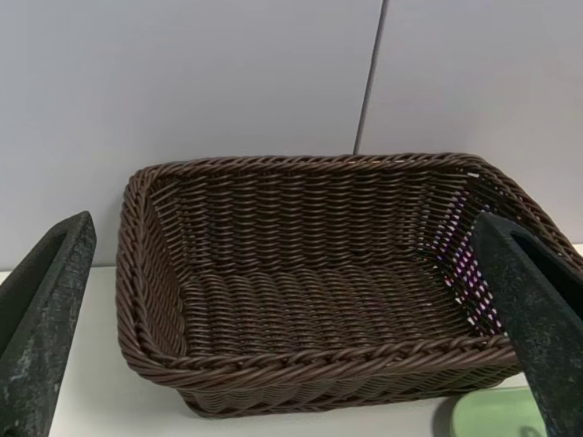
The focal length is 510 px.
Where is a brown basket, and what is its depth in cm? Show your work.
Location: (303, 297)
Edge pixels: (359, 155), (365, 404)
Size in the image = sqrt((365 - 359)^2 + (404 - 155)^2) = 249 px
Actual size ≈ 19.0 cm
Depth = focal length * actual size / size in the image = 510 * 19.0 / 249 = 38.9 cm
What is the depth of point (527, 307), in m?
0.097
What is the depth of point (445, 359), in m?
0.276
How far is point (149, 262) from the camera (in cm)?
35.1
